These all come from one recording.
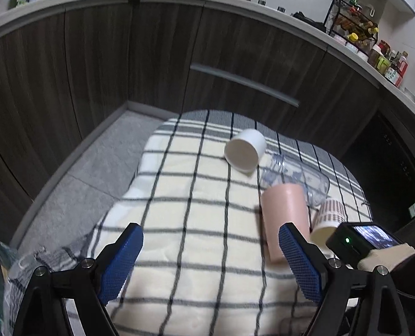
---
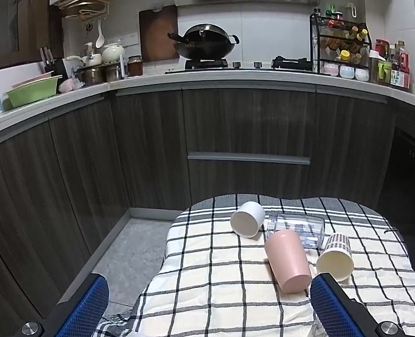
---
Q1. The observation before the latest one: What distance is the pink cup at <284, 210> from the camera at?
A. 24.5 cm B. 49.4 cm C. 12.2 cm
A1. A

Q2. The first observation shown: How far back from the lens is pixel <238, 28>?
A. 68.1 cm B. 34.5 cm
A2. A

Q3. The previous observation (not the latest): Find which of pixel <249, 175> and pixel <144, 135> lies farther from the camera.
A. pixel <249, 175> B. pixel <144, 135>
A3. B

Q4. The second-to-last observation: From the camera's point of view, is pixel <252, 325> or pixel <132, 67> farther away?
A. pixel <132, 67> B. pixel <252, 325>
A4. A

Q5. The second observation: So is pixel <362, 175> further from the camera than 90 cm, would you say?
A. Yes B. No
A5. A

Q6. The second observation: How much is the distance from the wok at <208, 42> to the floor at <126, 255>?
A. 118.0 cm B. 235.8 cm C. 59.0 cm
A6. A

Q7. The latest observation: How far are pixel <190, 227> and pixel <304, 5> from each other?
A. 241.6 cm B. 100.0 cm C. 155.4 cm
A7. C

